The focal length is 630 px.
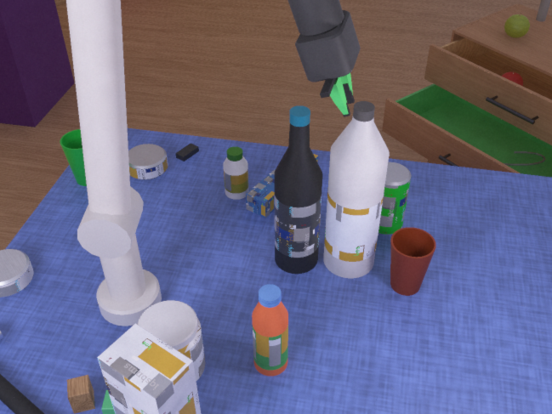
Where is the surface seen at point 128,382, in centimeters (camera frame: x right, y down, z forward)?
(-16.8, 20.0, 71.2)

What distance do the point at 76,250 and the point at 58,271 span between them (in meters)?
0.055

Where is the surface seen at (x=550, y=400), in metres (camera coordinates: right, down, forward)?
(0.388, 0.274, 0.882)

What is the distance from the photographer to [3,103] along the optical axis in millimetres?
2575

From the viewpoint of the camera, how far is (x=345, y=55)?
0.682 metres

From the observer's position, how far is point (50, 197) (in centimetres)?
122.5

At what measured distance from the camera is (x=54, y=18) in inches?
104.89

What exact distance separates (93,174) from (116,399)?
0.933 ft

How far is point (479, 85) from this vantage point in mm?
1757

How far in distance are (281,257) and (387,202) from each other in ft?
0.685

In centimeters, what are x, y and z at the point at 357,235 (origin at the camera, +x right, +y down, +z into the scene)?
(13.0, 4.6, 99.6)

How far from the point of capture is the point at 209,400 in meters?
0.885

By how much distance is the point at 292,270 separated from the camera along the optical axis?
106.4cm

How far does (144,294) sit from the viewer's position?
0.989m

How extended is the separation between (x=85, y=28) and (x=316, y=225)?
1.605ft

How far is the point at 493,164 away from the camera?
1618 millimetres

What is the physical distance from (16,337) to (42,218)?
0.908 feet
